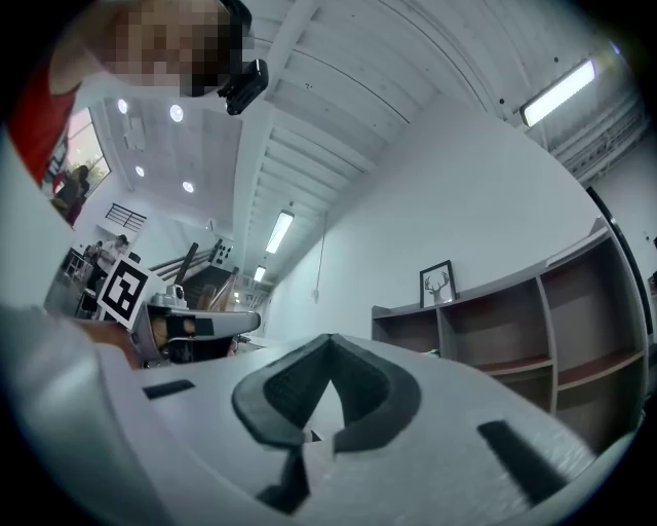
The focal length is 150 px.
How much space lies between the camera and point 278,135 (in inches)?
55.66

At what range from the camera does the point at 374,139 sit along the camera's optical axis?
1.350m

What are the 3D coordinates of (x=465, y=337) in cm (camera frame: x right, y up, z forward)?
(47.6, -27.4, 40.5)

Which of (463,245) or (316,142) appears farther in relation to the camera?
(316,142)

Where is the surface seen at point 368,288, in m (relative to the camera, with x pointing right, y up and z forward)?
(0.256, -0.193, 1.005)

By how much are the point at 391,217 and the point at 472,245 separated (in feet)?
1.951

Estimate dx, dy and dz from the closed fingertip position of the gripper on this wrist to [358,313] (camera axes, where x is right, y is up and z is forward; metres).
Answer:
(0.202, -0.312, 0.886)

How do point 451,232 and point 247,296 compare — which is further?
point 247,296

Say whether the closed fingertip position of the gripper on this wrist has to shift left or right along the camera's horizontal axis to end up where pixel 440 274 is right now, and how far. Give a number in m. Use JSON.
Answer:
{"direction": "right", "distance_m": 0.476}

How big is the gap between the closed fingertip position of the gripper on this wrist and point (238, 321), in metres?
0.110

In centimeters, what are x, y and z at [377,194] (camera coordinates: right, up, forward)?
(41.9, 56.7, 127.4)

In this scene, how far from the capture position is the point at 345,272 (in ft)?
4.351

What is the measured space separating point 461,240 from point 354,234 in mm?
936

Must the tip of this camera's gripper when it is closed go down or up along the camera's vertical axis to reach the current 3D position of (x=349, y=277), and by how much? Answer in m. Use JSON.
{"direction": "down", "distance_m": 0.099}

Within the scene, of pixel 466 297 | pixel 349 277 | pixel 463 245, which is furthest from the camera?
pixel 349 277

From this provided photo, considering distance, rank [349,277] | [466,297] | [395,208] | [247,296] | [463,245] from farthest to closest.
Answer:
[247,296] > [349,277] > [395,208] > [463,245] > [466,297]

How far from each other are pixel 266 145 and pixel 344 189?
113.0 cm

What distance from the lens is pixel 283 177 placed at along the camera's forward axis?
1912 mm

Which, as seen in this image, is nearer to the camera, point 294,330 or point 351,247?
point 351,247

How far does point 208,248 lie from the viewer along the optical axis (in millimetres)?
5077

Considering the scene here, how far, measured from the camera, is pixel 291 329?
2095mm

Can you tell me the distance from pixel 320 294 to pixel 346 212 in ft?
3.176

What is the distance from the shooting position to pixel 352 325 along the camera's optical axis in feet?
3.305

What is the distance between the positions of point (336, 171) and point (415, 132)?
997mm

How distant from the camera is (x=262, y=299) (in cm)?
504.9

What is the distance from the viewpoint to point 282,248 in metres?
3.433

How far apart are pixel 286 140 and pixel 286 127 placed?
0.740 feet
